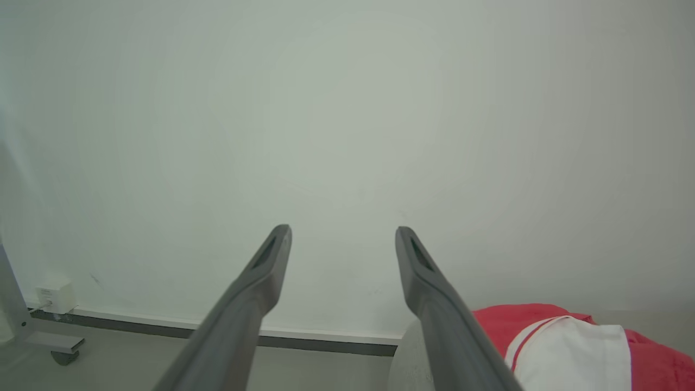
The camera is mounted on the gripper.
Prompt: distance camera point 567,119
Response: Maybe 53.3 centimetres.

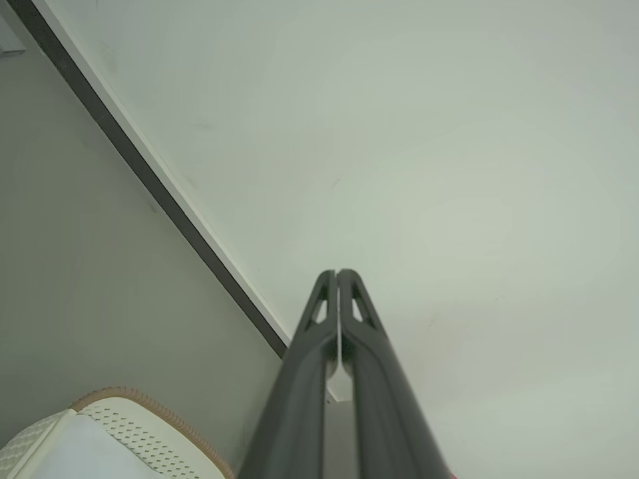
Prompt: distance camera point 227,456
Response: Maybe 64.4 centimetres.

